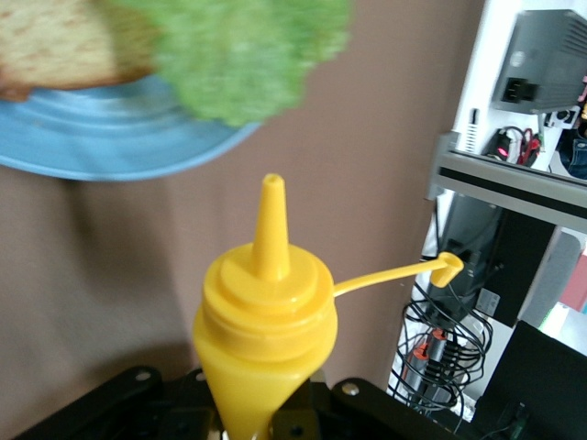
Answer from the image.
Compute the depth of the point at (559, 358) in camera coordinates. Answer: 69.2 centimeters
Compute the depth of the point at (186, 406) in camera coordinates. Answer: 10.0 centimeters
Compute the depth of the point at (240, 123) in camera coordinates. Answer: 15.7 centimeters
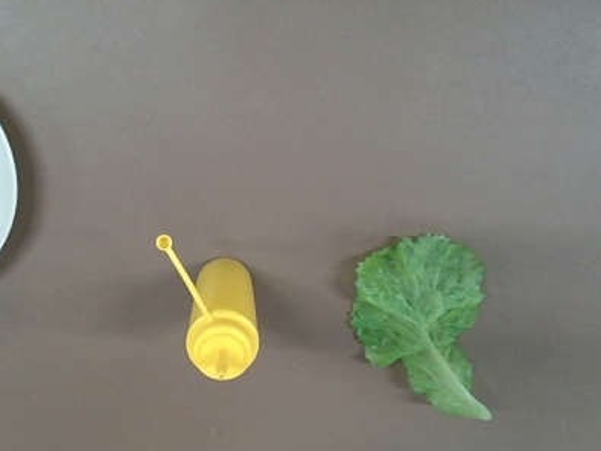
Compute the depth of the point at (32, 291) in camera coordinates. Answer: 49.9 centimeters
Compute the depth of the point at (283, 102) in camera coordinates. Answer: 48.5 centimeters
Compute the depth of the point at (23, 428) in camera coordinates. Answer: 52.4 centimeters
